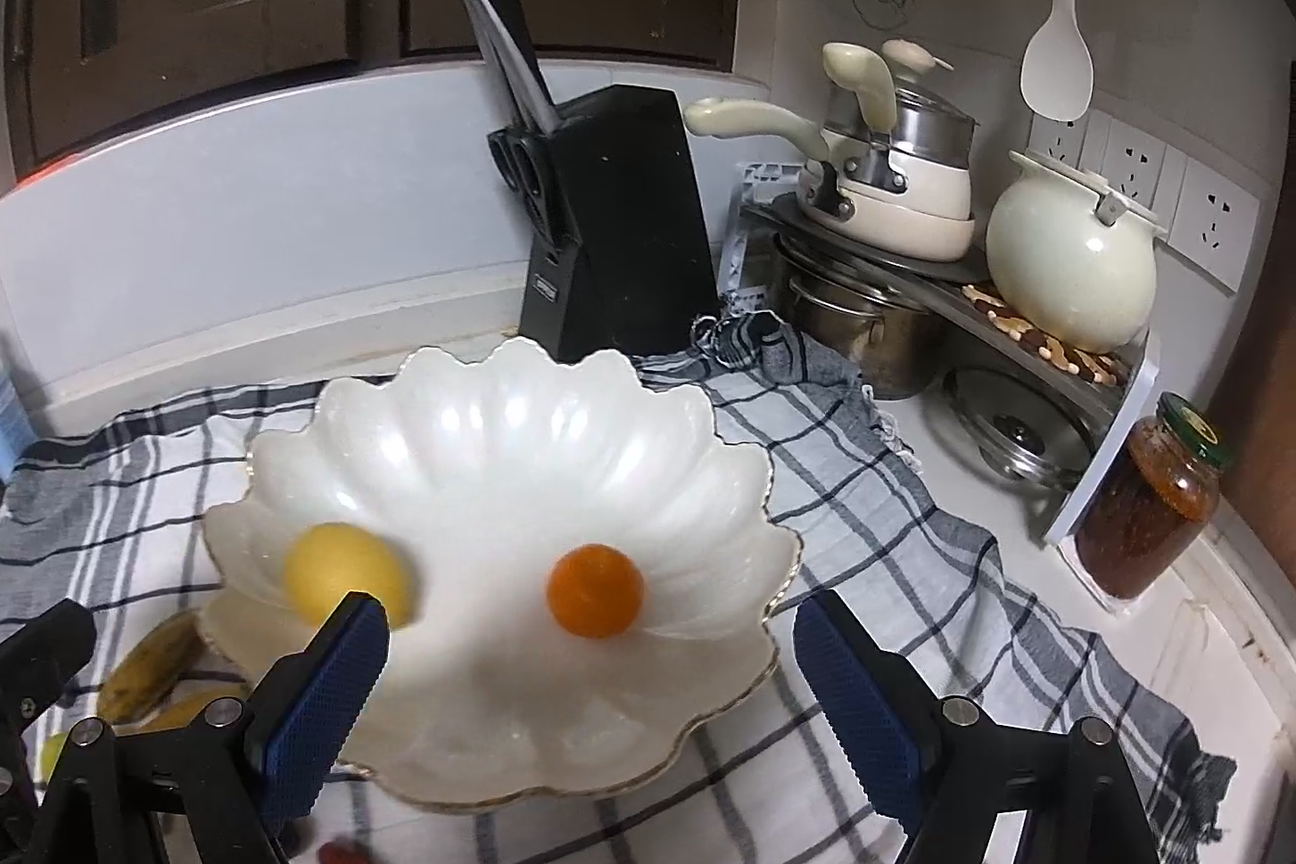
Does sliding the yellow round fruit seen at (345, 573) across to the black knife block seen at (608, 230) bring it closer to the camera or take it farther from the camera?
Answer:
farther
The small orange seen at (594, 590) stays put; if you carried the yellow round fruit seen at (345, 573) there, would you move it right or left across the image?
Answer:
right
Is the small orange seen at (594, 590) wider than what fits between fingers that open to 21 millimeters? Return a boolean.
Answer:
True
To reach the yellow round fruit seen at (345, 573), does the black knife block seen at (608, 230) need to go left or right, judging by the image?
Answer:
left
For reaching the small orange seen at (594, 590), does the black knife block seen at (608, 230) go up or down in the picture?
Answer:
down
Along the camera's depth axis, is the yellow round fruit seen at (345, 573) closer or farther than the white scalloped bowl seen at (512, 453)?
Answer:
closer
